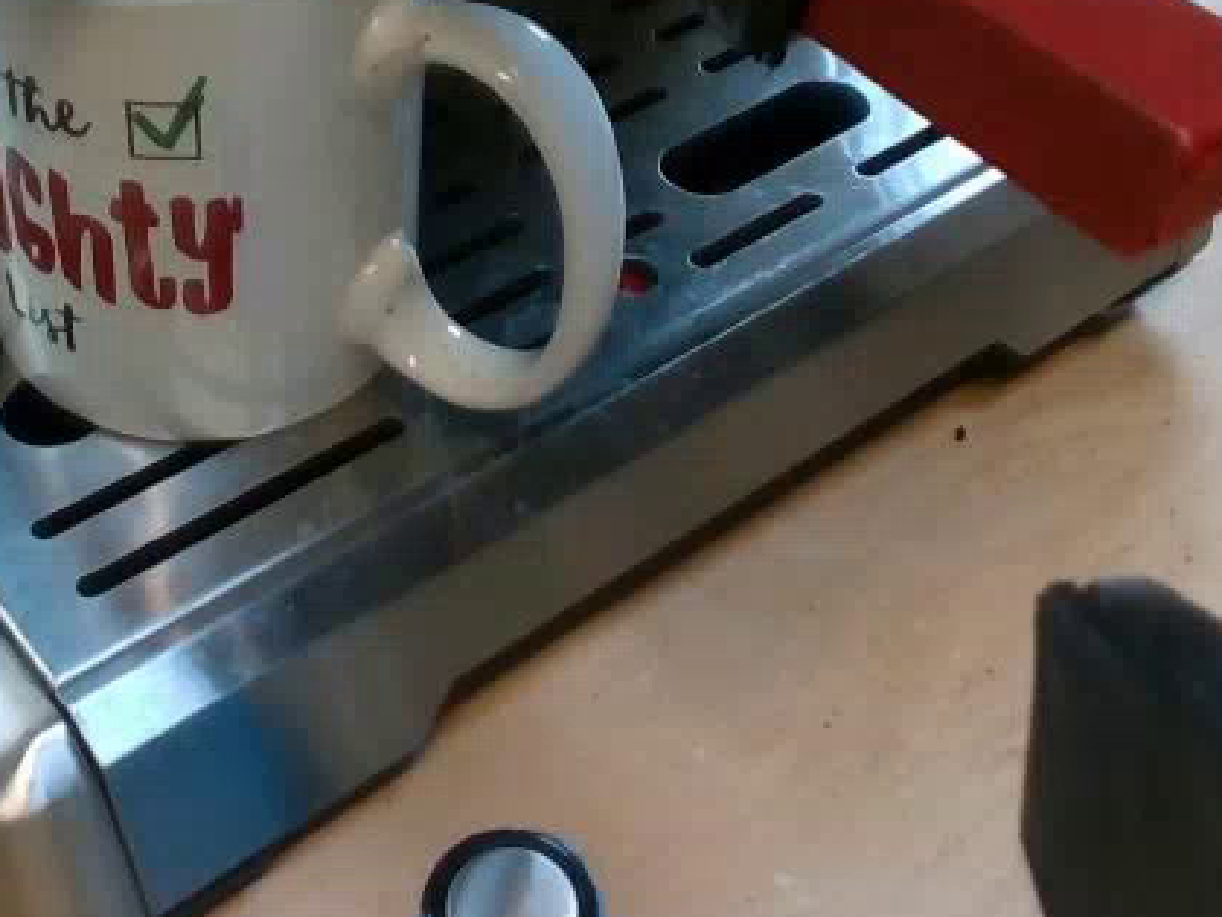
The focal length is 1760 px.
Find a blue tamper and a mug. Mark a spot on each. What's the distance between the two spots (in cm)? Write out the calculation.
Blue tamper: pixel (510, 912), depth ≈ 23.7 cm
Mug: pixel (184, 141), depth ≈ 26.8 cm
Offset across the image ≈ 11.7 cm
Depth offset = 26.8 - 23.7 = 3.1 cm
Straight-line distance = √(offset across the image² + depth offset²) = √(11.7² + 3.1²) = 12.1 cm
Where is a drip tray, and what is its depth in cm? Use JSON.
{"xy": [344, 592], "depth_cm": 29.5}
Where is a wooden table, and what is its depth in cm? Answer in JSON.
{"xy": [868, 606], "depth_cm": 36.3}
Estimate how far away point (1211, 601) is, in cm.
36.7
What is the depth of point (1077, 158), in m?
0.168
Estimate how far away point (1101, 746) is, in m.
0.108
